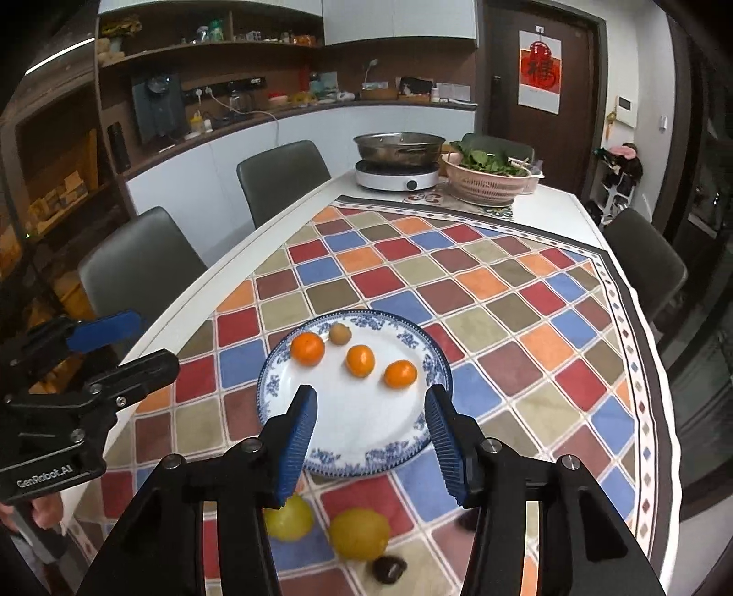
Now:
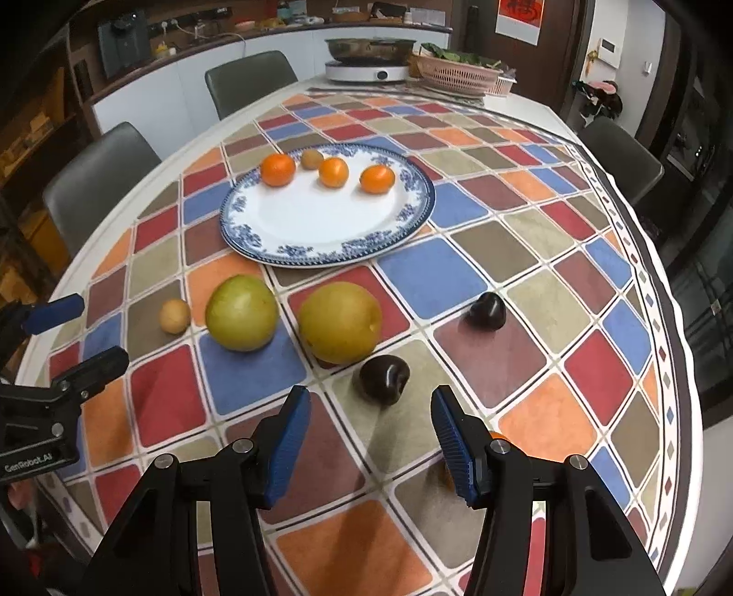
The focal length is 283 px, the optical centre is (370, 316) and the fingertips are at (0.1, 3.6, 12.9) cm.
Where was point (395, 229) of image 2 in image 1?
[411, 439]
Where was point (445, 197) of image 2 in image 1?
[462, 384]
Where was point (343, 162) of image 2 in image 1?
[370, 350]
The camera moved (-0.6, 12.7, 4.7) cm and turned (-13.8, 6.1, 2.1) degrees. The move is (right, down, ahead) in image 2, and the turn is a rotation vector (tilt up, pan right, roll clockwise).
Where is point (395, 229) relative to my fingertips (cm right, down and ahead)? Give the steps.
In image 1: (411, 439)
Lens distortion: too large to triangulate
Depth by eye ~ 22.8 cm
Right of the camera ~ 2.0 cm
Down from the camera ~ -7.3 cm
Offset = (right, down, depth) - fingertips = (2.0, -7.3, 22.8) - (0.1, 3.6, 12.9) = (1.9, -10.9, 9.9) cm
Between the fingers? no
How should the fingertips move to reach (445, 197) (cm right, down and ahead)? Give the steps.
In image 1: (462, 384)
Lens distortion: too large to triangulate
Depth by eye ~ 27.5 cm
Right of the camera ~ 7.9 cm
Down from the camera ~ -12.6 cm
Offset = (right, down, depth) - fingertips = (7.9, -12.6, 27.5) - (0.1, 3.6, 12.9) = (7.8, -16.2, 14.6) cm
Between the fingers? no
